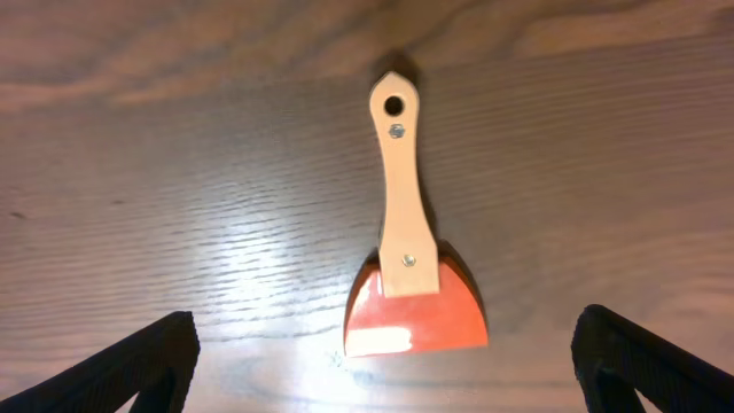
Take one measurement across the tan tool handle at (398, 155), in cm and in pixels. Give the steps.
Physical span: about 12.7 cm
Endpoints: (391, 72), (411, 294)
Span in pixels = sqrt((411 - 391)^2 + (294 - 72)^2) = 223 px
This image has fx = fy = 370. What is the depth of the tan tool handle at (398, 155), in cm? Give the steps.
Depth = focal length * physical span / span in pixels = 370 * 12.7 / 223 = 21.1 cm
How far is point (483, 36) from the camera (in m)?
0.19
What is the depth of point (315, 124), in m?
0.21
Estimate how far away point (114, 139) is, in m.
0.21
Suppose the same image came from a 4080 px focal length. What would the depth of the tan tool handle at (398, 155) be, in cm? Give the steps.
Depth = focal length * physical span / span in pixels = 4080 * 12.7 / 223 = 232.4 cm
